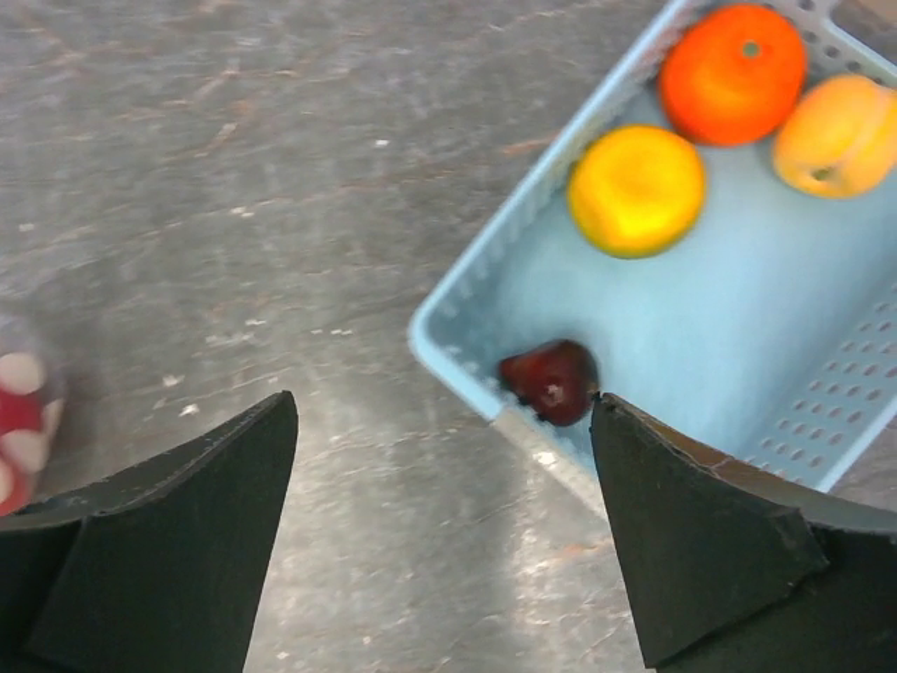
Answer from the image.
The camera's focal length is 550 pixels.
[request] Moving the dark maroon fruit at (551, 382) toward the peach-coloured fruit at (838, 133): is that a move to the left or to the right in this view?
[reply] right
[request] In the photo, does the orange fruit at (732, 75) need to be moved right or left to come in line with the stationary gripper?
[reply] left
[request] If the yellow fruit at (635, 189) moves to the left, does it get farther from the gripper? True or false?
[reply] false
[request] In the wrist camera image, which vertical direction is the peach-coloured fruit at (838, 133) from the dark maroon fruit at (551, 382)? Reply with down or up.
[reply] up
